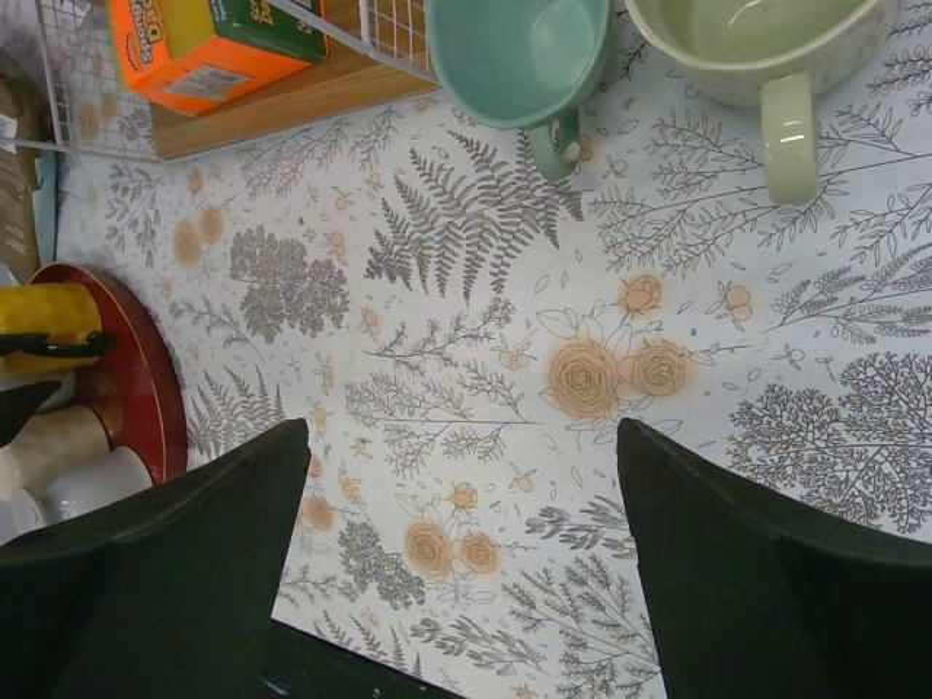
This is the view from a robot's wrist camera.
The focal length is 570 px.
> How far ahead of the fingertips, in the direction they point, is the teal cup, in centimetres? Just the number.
21.9
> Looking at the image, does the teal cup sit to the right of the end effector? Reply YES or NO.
YES
